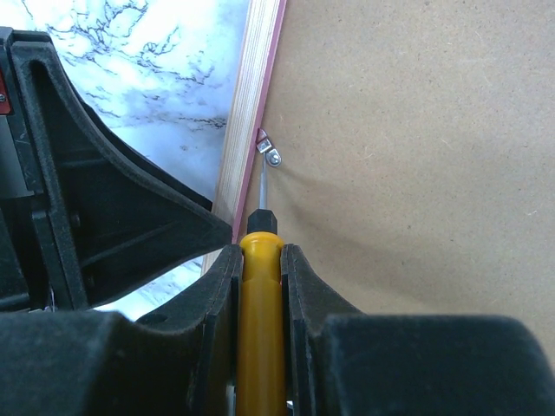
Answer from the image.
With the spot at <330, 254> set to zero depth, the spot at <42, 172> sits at -3.0 inches.
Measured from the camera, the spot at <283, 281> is 4.4 inches away.
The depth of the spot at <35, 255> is 4.9 inches.
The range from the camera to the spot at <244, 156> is 7.1 inches.
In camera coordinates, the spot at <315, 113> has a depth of 6.8 inches.
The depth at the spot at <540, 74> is 5.6 inches.
